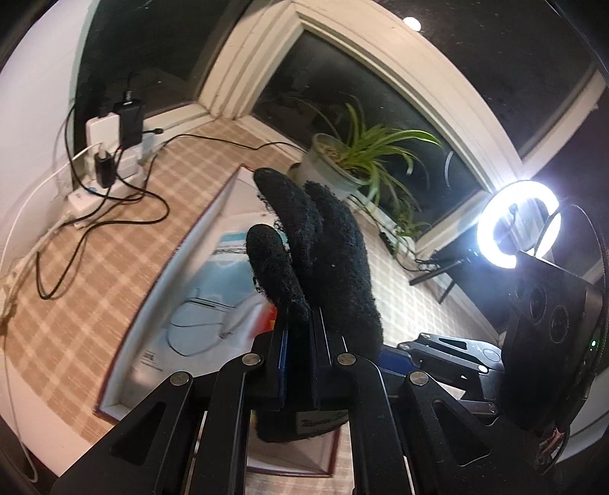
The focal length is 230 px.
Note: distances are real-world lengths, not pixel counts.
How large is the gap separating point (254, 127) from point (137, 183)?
0.374m

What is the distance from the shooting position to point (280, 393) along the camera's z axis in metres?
0.067

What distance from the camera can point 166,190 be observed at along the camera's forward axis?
0.980 feet

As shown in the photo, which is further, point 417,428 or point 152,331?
point 152,331

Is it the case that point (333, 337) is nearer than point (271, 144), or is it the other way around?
point (333, 337)

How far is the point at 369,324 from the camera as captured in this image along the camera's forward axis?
11.6 centimetres

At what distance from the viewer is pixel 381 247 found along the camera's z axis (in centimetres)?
57.3

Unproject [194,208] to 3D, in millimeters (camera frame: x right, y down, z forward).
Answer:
(-158, -66, 313)

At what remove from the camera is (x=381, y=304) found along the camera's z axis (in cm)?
44.7

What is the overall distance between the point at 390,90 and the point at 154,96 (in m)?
0.496

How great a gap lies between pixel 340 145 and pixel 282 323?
454 millimetres

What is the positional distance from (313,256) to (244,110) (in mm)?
560

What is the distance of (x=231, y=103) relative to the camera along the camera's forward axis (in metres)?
0.469

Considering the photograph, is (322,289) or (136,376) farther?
(136,376)

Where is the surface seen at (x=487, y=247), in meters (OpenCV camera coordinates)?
(0.443, -0.013, 0.429)

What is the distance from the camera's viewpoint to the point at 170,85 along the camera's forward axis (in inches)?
12.87

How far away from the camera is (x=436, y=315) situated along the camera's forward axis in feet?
1.856

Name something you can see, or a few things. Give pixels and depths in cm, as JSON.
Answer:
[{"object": "fuzzy black knitted glove", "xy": [324, 244], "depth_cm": 12.2}]
